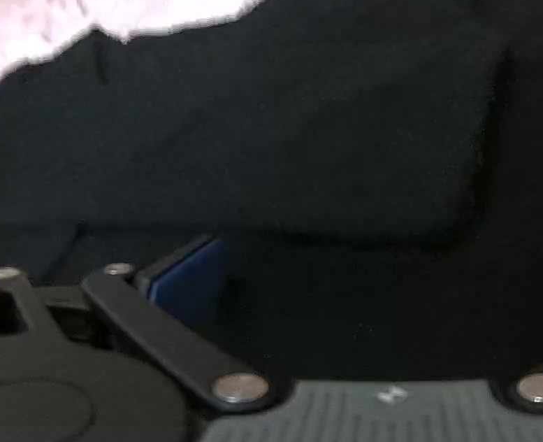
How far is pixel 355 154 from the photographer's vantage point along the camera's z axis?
0.204 m

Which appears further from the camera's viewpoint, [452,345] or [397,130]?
[397,130]

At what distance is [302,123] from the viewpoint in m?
0.231

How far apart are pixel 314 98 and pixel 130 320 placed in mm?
181

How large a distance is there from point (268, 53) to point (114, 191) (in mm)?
122

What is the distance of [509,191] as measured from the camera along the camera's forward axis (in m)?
0.165

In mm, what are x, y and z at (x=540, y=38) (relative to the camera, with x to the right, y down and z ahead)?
(124, -84, 209)

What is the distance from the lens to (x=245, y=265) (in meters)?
0.182

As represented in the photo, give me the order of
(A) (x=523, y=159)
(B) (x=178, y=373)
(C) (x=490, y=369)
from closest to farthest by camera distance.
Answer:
(B) (x=178, y=373)
(C) (x=490, y=369)
(A) (x=523, y=159)

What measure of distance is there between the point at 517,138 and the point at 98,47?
1.119 feet

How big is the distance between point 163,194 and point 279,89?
0.081 metres

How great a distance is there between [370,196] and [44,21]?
55.2cm

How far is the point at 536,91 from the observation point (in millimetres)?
189

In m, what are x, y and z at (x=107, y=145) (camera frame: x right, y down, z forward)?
(-0.092, -0.038, 0.279)

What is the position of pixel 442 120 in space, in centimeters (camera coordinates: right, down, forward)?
(6.8, -3.9, 19.7)

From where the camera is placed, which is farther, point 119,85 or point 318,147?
point 119,85

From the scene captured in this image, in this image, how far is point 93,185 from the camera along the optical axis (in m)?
0.253

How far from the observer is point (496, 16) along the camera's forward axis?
9.40 inches

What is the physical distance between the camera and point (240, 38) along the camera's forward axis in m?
0.325

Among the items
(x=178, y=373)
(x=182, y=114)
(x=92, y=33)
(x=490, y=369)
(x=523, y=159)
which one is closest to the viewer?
(x=178, y=373)

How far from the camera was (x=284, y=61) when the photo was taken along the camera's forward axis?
0.910 feet

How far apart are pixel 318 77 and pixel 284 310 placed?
135mm
